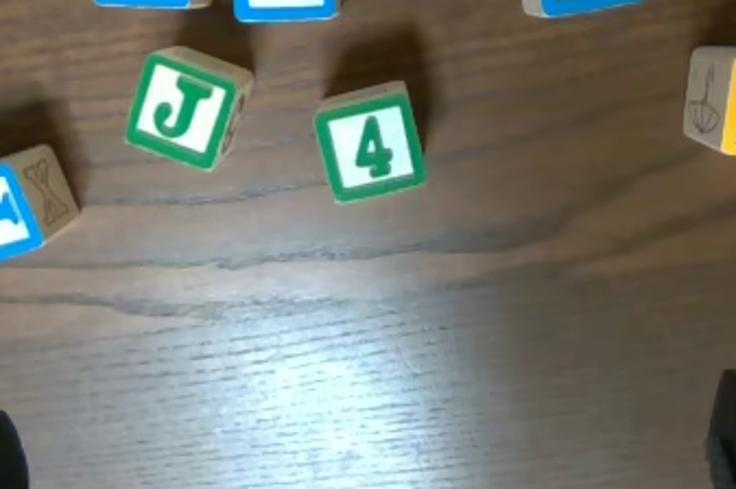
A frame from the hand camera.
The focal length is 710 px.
Measured side to side, is the green-edged cube @ (197,88) larger than 1cm? Reply YES or NO.
Answer: YES
Give the depth of the green-edged cube @ (197,88) relative to the camera. Tell me briefly.
Answer: 21.8cm or so.
